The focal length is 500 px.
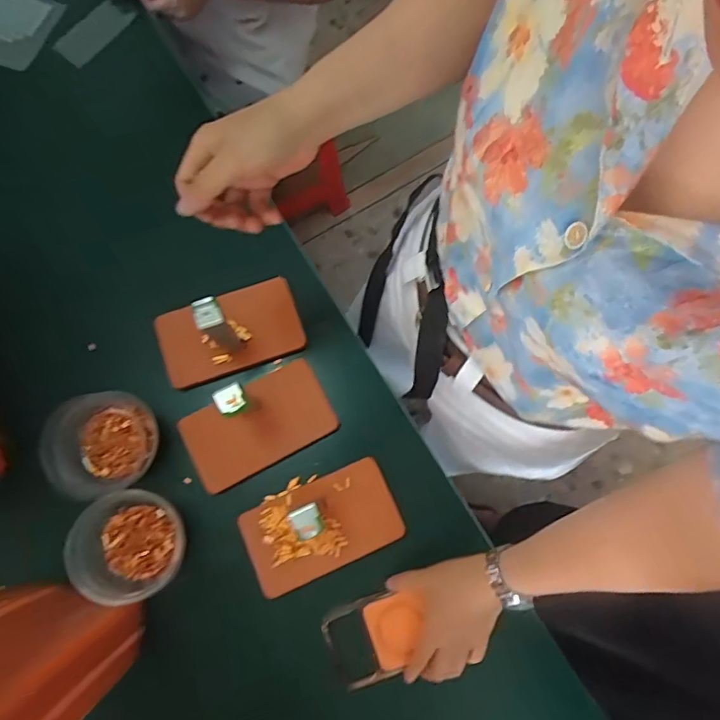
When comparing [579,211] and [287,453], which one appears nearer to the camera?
[579,211]

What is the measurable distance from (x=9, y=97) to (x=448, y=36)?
0.719 meters

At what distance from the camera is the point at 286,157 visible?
0.398 metres

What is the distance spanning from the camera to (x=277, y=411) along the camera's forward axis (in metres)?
0.605

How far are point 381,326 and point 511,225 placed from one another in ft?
1.528

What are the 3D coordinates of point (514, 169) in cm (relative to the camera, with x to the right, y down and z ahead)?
(7.2, -8.9, 23.4)

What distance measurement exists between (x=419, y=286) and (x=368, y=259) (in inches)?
36.61

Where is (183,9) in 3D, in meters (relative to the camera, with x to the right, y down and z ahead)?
(-0.265, -0.526, 0.755)

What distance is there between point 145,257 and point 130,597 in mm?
630

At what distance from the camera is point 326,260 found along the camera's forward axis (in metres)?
1.356

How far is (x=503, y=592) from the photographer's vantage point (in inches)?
18.21

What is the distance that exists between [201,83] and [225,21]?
0.374ft

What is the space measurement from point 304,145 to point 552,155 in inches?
9.20

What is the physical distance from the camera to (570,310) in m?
0.232

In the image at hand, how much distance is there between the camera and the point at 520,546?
459 millimetres

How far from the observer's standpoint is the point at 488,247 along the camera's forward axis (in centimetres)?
28.2

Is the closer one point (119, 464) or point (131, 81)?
point (119, 464)

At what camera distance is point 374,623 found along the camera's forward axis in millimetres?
544

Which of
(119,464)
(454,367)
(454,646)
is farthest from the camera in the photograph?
(119,464)

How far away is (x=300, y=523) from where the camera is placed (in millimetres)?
473

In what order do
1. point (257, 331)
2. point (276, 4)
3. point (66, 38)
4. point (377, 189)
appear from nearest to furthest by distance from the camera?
point (257, 331) < point (66, 38) < point (276, 4) < point (377, 189)

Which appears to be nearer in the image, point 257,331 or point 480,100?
point 480,100

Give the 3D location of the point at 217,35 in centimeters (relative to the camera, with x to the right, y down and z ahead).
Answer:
(-23.1, -52.6, 81.4)
